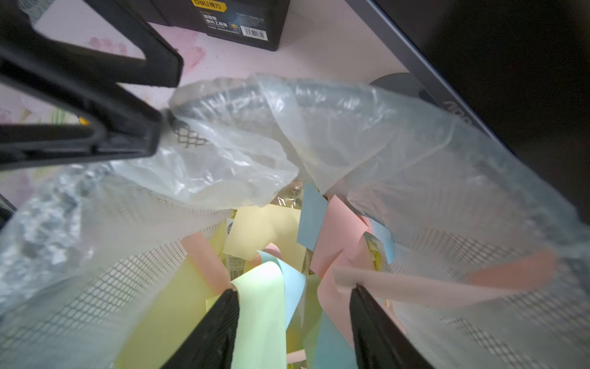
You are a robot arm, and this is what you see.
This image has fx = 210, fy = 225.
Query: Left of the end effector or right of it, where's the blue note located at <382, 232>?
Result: Looks like right.
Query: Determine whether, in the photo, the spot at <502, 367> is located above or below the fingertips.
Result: In the photo, the spot at <502, 367> is below the fingertips.
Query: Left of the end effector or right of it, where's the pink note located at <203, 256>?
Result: Looks like left.
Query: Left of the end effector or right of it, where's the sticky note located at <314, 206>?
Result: Looks like right.
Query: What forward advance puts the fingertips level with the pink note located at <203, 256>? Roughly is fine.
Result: 7 centimetres from the fingertips.
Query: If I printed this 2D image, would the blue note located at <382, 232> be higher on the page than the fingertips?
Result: Yes.
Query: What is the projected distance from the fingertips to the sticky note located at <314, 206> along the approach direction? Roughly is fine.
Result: Approximately 10 centimetres.
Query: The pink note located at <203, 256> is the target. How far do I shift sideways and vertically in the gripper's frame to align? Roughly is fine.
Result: Shift 8 centimetres left and 4 centimetres down.
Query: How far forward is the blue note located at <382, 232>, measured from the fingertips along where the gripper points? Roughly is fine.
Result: Still 9 centimetres.
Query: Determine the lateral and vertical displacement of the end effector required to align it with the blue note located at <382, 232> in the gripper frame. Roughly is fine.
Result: Move the gripper 8 centimetres right and 4 centimetres down.
